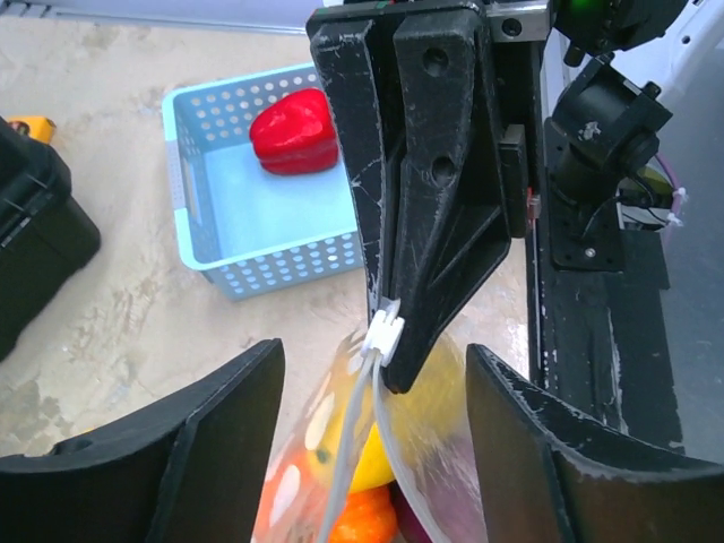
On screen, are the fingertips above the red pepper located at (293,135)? No
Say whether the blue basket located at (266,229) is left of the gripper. Yes
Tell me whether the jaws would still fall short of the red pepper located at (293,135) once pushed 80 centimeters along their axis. No
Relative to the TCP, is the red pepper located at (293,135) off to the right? No
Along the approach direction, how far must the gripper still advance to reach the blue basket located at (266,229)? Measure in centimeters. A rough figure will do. 29 centimeters
